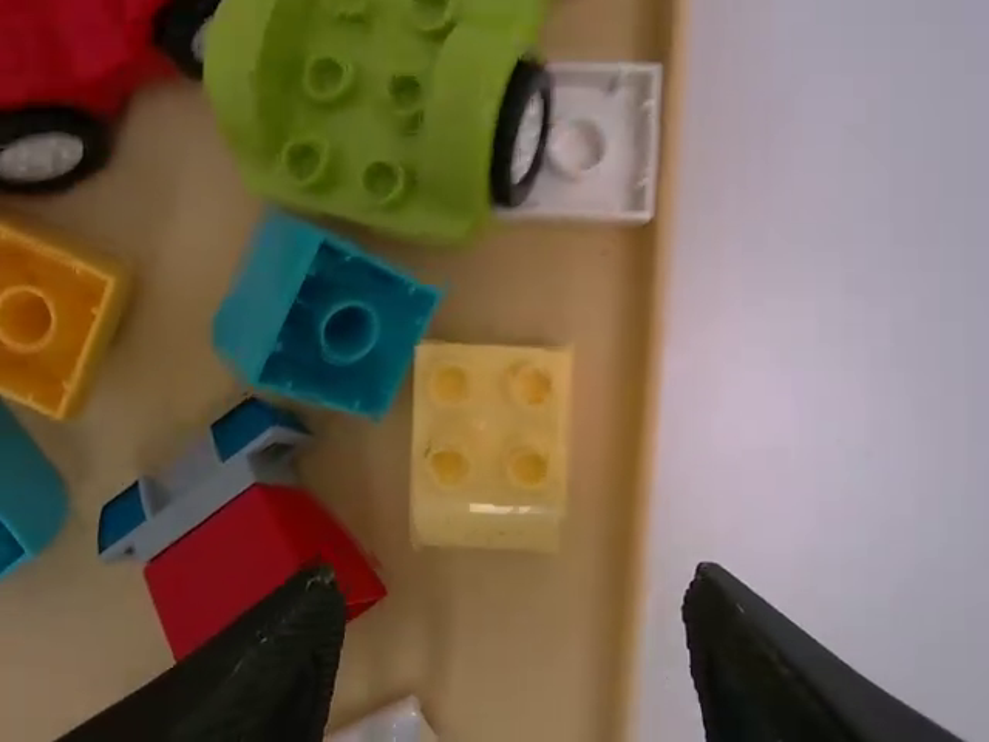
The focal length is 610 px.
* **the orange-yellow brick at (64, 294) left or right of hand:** left
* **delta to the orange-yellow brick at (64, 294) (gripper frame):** left 9.2 cm, up 3.4 cm, forward 4.8 cm
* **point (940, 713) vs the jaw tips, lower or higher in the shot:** lower
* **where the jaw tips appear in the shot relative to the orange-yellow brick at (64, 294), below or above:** below
